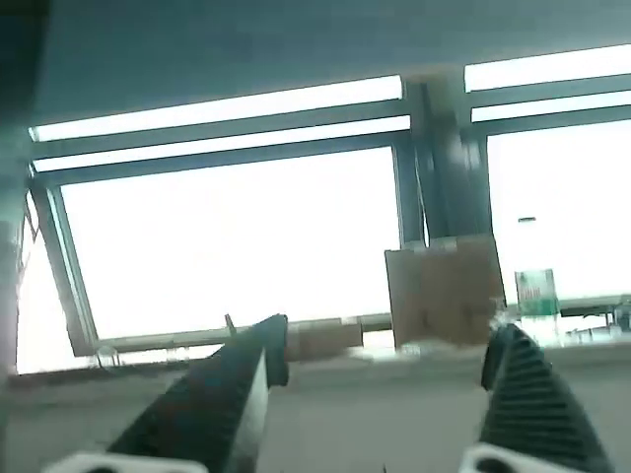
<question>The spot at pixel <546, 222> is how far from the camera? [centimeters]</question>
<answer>about 93.0 cm</answer>
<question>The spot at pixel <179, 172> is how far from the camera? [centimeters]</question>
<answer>about 104.3 cm</answer>
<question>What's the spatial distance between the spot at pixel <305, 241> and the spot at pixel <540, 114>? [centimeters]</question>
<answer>about 56.4 cm</answer>
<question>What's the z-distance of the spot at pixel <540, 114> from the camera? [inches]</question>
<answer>about 36.4 in</answer>
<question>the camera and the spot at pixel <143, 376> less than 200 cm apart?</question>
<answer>yep</answer>
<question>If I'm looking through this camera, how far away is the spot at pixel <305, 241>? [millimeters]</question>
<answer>about 1002 mm</answer>
